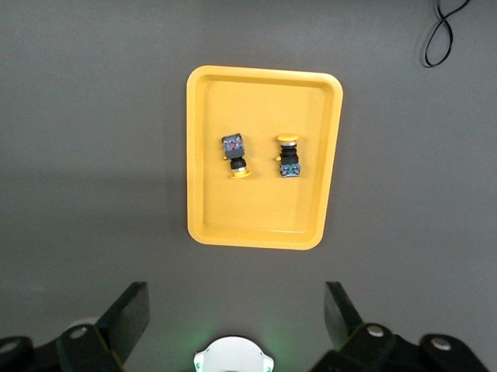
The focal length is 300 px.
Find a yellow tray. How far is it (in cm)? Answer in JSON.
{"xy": [262, 209], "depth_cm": 60.2}
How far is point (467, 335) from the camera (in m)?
0.684
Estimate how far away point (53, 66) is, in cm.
52.9
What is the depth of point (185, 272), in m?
0.653
